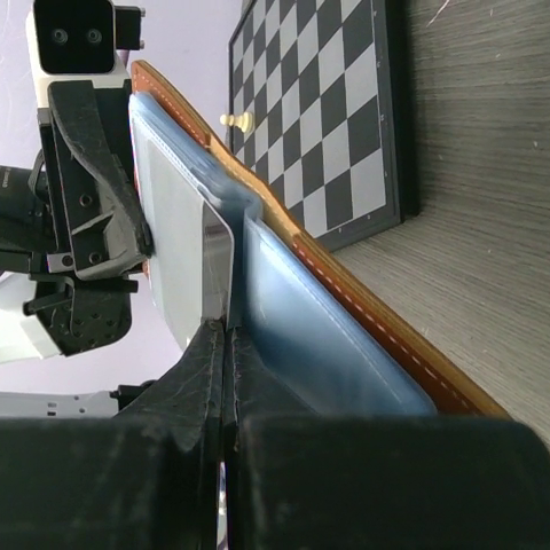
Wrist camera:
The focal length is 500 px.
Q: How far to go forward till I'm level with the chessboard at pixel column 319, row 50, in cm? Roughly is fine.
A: Roughly 29 centimeters ahead of the tips.
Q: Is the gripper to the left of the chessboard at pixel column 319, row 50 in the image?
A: yes
